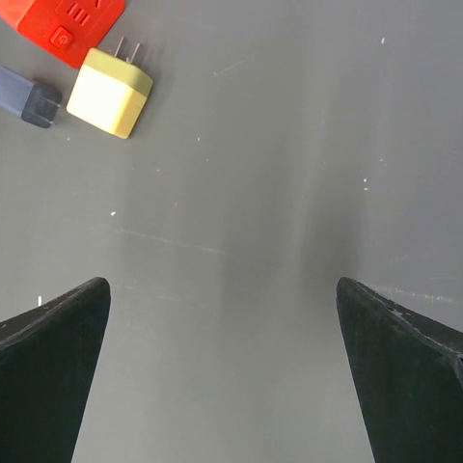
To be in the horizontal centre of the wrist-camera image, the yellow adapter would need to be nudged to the right.
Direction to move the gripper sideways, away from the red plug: right.
